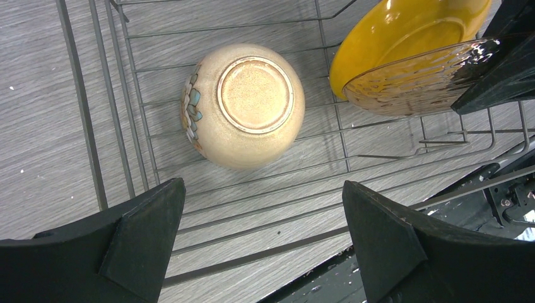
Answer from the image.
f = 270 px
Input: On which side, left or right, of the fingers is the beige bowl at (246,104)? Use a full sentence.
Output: In the photo, the beige bowl at (246,104) is found to the left of the gripper.
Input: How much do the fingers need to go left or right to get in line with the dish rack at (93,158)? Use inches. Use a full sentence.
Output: Measured sideways from the fingers, the position of the dish rack at (93,158) is 6.2 inches to the left.
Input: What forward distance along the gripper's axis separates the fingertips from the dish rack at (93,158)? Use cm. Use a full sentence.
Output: The dish rack at (93,158) lies ahead of the gripper tips, along the gripper axis, by 7.6 centimeters.
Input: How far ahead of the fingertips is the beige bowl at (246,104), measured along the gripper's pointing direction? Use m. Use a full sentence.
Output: Along the tool axis, the beige bowl at (246,104) sits beyond the tool tip by 0.076 meters.
